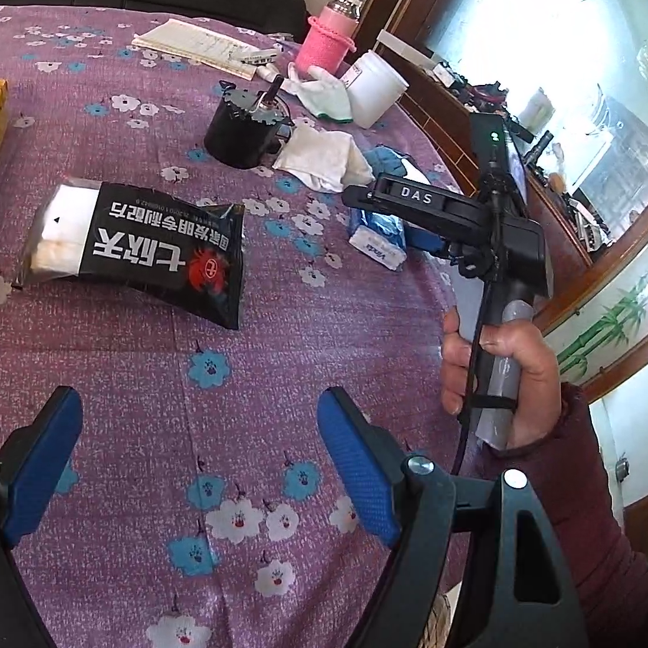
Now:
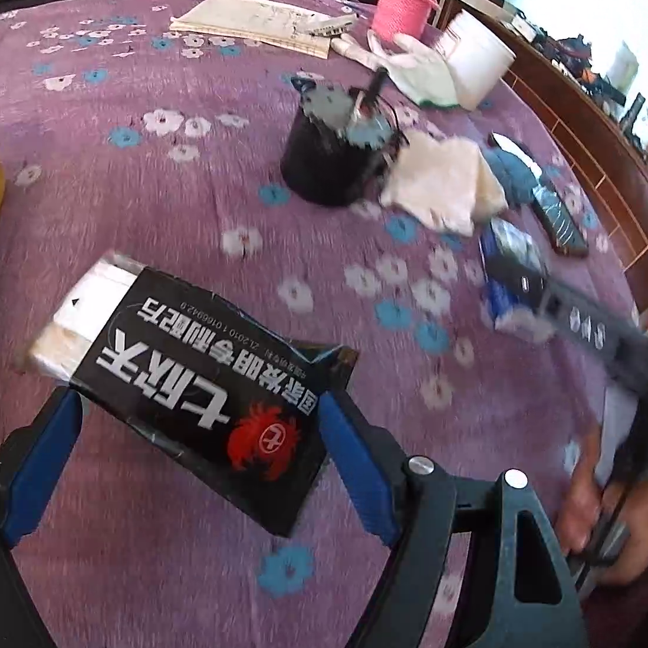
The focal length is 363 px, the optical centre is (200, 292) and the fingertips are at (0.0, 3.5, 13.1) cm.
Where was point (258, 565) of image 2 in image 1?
[187, 363]
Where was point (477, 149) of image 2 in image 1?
[350, 138]
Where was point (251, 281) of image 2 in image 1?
[179, 194]
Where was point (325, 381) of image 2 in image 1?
[229, 228]
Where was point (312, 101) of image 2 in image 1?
[231, 95]
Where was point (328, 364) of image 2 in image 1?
[229, 217]
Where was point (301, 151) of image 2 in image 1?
[219, 127]
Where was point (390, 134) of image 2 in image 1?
[281, 119]
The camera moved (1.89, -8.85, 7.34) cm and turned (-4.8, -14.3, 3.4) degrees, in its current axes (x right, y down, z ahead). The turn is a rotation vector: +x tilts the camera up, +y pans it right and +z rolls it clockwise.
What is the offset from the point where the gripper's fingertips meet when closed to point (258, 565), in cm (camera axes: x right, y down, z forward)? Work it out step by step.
Same point in image 1: (187, 363)
Lens distortion: too large to triangulate
Estimated depth ≈ 11.3 cm
Right of the camera ≈ 2.3 cm
Down from the camera ≈ 10.9 cm
Offset = (right, down, depth) − fingertips = (2.3, 10.9, 11.3) − (0.0, 3.5, 13.1) = (2.3, 7.4, -1.8) cm
Between the fingers? no
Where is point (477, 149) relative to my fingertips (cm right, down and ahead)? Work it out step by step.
Same point in image 1: (350, 138)
Lens distortion: large, but it mostly cancels out here
With the camera's turn undone = (350, 138) rotated by (4.8, 14.3, -3.4) degrees = (469, 59)
Parallax in y = 59 − 149 = -90 px
Pixels from centre = 59 − 292 = -233 px
Depth = (focal length × move down − pixels from centre × move ahead) ÷ parallax = (363 × (-8.85) − (-233) × 7.34) ÷ (-90) = (-3212.55 − (-1710.22)) ÷ (-90) = -1502.33 ÷ (-90) = 16.7 cm
Right of the camera ≈ 17.6 cm
Down from the camera ≈ -9.1 cm
Offset = (right, down, depth) − fingertips = (17.6, -9.1, 16.7) − (0.0, 3.5, 13.1) = (17.6, -12.6, 3.6) cm
Between the fingers? no
